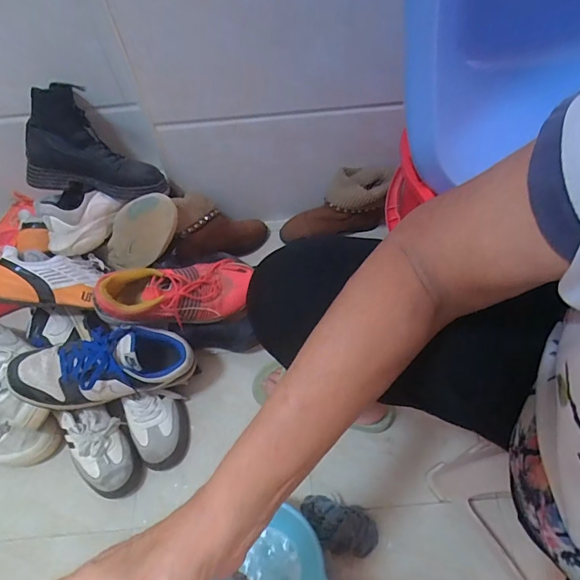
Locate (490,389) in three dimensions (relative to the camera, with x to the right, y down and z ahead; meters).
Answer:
(0.193, 0.096, 0.402)

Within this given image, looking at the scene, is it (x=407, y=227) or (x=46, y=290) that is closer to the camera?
(x=407, y=227)

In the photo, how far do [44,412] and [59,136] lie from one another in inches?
18.65

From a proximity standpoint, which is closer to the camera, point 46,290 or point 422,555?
point 422,555

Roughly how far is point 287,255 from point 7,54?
0.718 meters

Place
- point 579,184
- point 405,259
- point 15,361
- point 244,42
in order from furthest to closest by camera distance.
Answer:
1. point 244,42
2. point 15,361
3. point 405,259
4. point 579,184

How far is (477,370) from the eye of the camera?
1.290 feet

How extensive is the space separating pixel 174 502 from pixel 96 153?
0.641 m

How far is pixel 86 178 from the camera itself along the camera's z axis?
78.9 cm

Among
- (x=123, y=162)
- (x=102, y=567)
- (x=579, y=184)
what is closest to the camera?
(x=579, y=184)

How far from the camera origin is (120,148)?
885 millimetres

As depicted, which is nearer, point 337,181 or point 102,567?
point 102,567

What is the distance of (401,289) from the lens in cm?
28.6

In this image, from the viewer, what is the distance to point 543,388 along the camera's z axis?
0.327 m

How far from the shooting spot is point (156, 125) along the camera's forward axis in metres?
0.784

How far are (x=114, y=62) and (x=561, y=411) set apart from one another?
80.8 cm

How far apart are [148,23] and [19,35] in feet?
0.792

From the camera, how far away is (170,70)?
0.729 m

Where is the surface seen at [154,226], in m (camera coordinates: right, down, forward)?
(-0.253, -0.118, 0.779)

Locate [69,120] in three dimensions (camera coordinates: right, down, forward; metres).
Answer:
(-0.384, -0.295, 0.727)

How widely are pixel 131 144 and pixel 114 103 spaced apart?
0.309 ft

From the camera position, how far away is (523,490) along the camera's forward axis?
33.3 cm

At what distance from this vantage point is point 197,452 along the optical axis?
0.754m
